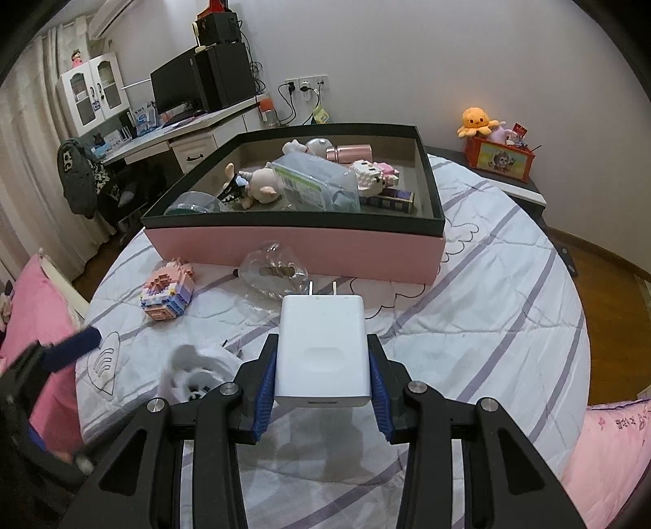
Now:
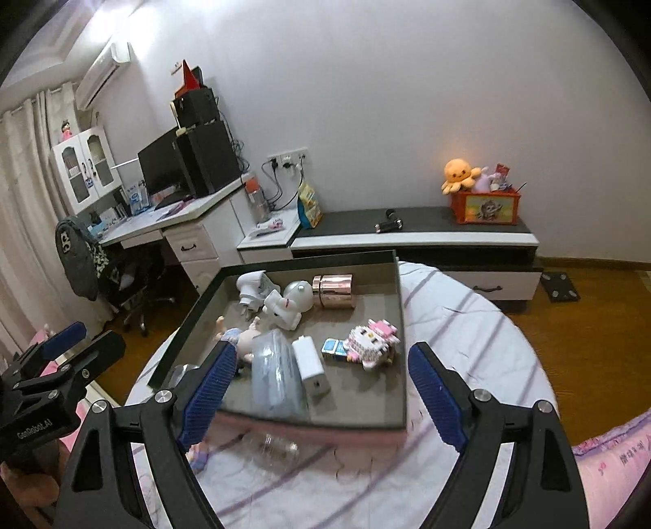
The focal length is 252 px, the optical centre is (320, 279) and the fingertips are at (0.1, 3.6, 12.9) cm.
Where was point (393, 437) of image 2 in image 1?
[424, 265]
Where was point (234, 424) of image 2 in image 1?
[228, 260]
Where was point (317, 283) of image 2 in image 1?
[333, 152]
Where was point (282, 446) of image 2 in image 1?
[291, 265]
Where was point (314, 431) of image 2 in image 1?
[334, 240]
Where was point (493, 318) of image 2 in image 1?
[508, 203]
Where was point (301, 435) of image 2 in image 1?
[315, 253]
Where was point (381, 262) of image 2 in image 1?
[402, 136]
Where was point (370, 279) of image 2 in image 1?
[389, 155]
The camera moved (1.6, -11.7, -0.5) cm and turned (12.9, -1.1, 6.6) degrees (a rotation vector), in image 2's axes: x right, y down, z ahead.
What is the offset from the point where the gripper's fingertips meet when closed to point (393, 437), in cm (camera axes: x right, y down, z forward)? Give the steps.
In image 1: (424, 265)
Lens distortion: too large to triangulate
Depth by eye ≈ 16.3 cm
Right of the camera ≈ 5.7 cm
Down from the camera ≈ 12.5 cm
From the fingertips = (right, down, depth) - fingertips = (5.7, 12.5, 16.3) - (0.1, 3.6, 12.9) = (5.6, 8.9, 3.4) cm
Between the fingers? no
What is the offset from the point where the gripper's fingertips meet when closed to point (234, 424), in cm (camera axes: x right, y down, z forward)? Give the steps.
In image 1: (228, 260)
Lens distortion: too large to triangulate
Depth by eye ≈ 20.7 cm
Right of the camera ≈ -8.5 cm
Down from the camera ≈ 14.3 cm
From the fingertips = (right, down, depth) - fingertips = (-8.5, 14.3, 20.7) - (0.1, 3.6, 12.9) = (-8.6, 10.7, 7.8) cm
Between the fingers? no
